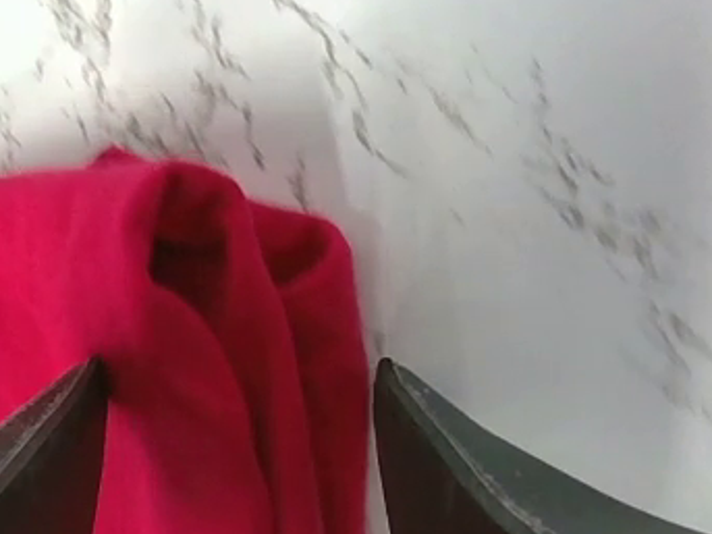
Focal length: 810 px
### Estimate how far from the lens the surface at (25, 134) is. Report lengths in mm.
177

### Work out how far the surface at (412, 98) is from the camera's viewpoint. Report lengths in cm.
14.8

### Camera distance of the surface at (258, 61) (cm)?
15.7

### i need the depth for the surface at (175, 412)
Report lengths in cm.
14.4

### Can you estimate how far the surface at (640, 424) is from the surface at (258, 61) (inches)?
3.7

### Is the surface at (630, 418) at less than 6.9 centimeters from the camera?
nope

